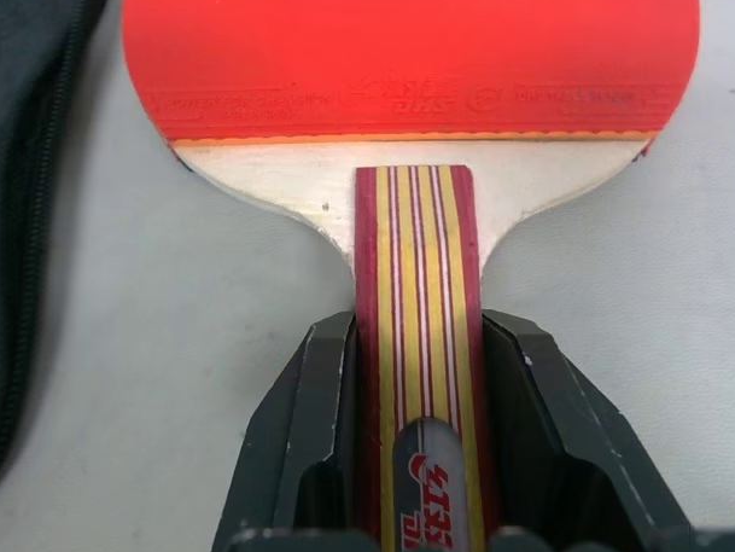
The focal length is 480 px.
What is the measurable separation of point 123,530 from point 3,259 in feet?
0.22

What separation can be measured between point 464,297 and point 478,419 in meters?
0.02

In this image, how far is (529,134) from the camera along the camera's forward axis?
0.11 meters

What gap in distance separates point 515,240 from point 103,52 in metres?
0.12

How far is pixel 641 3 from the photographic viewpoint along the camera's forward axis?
114 mm

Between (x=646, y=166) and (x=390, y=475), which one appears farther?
(x=646, y=166)

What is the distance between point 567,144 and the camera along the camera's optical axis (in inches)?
4.26

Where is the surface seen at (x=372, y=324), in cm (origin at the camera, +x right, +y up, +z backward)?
(0.1, -0.9, -8.9)

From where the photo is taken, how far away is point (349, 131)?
0.353 ft

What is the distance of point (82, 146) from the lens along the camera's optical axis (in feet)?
0.40

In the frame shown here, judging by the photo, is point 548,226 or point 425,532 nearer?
point 425,532

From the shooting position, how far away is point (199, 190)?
0.392 feet

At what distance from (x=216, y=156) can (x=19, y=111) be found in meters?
0.06

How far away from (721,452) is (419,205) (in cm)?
7.9

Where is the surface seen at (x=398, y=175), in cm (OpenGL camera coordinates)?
(0.7, 2.1, -10.2)

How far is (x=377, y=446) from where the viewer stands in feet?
0.27

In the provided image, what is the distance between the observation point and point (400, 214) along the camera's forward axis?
0.10 m

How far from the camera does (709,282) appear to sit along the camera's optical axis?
11.0 cm

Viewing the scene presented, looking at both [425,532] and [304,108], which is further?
[304,108]

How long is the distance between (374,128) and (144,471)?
0.09m

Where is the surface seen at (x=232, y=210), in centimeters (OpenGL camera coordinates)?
(-3.4, 1.6, -11.8)
